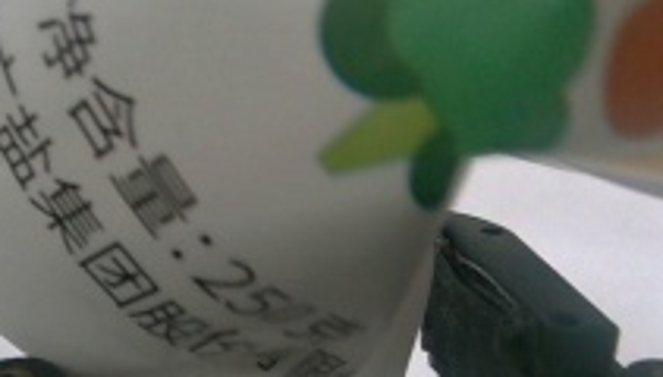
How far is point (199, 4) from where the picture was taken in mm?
49

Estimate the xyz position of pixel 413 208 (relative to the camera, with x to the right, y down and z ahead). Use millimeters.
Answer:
(6, 2, 55)

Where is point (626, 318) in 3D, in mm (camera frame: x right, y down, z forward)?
(78, 35, 193)

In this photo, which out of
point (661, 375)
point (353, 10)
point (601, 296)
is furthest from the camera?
point (601, 296)

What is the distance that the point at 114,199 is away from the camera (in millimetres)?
57

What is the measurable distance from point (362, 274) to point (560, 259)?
0.167m

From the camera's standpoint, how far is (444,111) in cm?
5.1

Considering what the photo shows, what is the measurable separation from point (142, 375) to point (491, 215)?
0.175 metres

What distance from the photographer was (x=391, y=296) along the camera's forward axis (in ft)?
0.199

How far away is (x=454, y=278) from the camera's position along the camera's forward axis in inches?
3.65

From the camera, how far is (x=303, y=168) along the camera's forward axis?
0.053 metres

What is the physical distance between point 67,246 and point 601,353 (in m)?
0.055

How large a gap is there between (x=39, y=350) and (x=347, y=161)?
0.137 ft

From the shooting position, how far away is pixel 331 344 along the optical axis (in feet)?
0.211

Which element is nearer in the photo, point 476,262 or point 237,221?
point 237,221

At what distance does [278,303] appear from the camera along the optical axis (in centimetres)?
6.0

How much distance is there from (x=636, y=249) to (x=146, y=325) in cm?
18.6

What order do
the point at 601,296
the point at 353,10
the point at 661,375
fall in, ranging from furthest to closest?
1. the point at 601,296
2. the point at 661,375
3. the point at 353,10

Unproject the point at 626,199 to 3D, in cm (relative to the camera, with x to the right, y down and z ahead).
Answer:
(9.5, 0.4, 23.7)

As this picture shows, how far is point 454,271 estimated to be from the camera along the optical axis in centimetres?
9.3

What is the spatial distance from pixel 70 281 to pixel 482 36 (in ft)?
0.139

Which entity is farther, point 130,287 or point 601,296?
point 601,296
